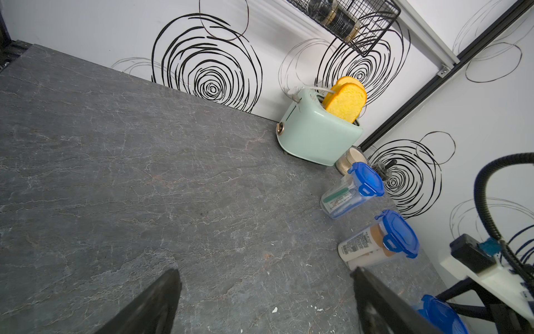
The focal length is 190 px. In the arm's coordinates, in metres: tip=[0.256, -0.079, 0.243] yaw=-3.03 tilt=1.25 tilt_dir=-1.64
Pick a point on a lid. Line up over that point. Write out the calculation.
Lid: at (401, 240)
Spot straight below the gripper: (179, 320)
Offset right in the image: about 0.341 m
Offset up in the image: about 0.116 m
Image right, in the arm's axes = (cos(yaw), sin(yaw)) = (cos(-3.03), sin(-3.03)) = (-0.994, -0.111)
Image up, in the arm's axes = (-sin(yaw), cos(yaw)) = (0.111, -0.994)
Move = offset right * image right + offset up * image up = 0.341 * (-0.994, -0.111) + 0.116 * (0.111, -0.994) = (-0.326, -0.153) m
Goal = tip + move = (0.256, -0.079) + (-0.326, -0.153) = (-0.070, -0.232) m
Distance to move = sqrt((-0.326)^2 + (-0.153)^2) = 0.360 m
Lined up before moving (within 0.02 m)? 0.360 >= 0.02, so no
